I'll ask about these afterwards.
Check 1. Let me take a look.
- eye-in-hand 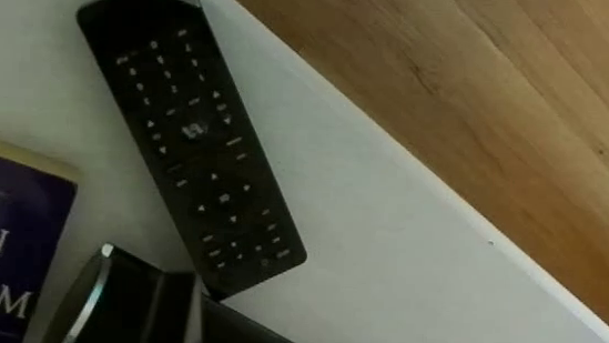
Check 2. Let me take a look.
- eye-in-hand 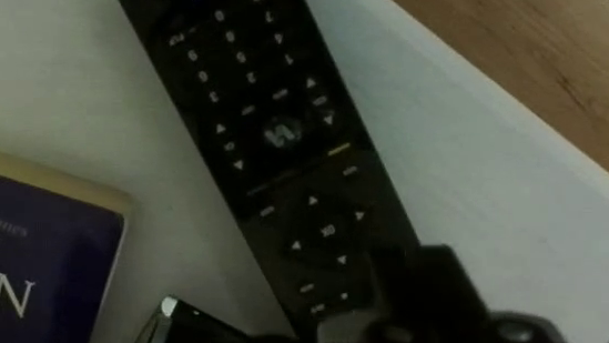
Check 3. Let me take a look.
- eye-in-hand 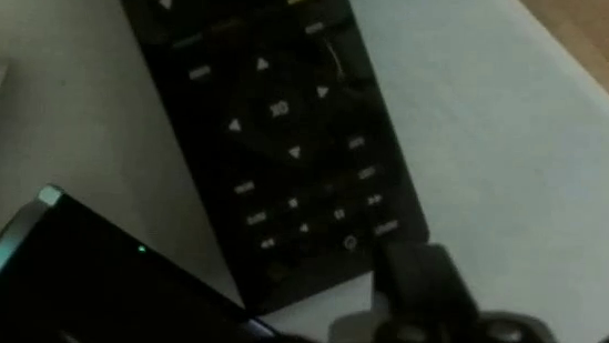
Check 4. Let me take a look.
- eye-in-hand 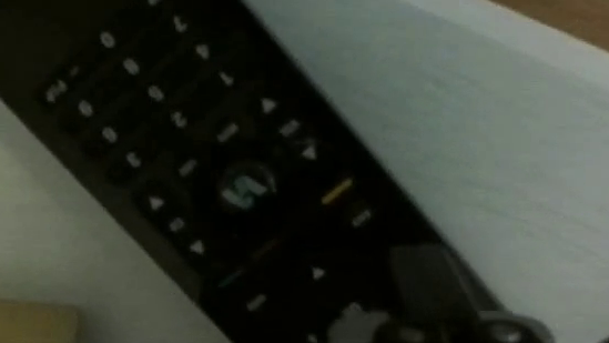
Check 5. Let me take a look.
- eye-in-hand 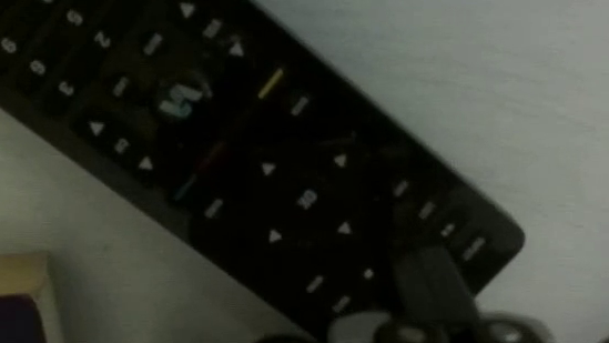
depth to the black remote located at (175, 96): 183 millimeters
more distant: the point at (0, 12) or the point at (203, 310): the point at (203, 310)
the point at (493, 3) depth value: 211 millimeters
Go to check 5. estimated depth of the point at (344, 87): 187 millimeters
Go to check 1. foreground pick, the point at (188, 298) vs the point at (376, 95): the point at (188, 298)
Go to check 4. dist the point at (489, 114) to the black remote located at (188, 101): 78 millimeters
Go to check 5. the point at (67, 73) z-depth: 180 millimeters
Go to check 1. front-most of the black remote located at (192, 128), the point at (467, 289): the black remote located at (192, 128)
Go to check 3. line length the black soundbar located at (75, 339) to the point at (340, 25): 103 millimeters
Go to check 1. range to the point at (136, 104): 380 millimeters
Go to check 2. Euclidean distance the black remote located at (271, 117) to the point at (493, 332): 157 millimeters
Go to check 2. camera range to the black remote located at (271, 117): 274 millimeters
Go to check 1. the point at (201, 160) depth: 393 millimeters
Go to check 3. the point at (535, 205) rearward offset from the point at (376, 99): 39 millimeters
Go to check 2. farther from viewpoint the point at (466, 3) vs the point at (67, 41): the point at (466, 3)
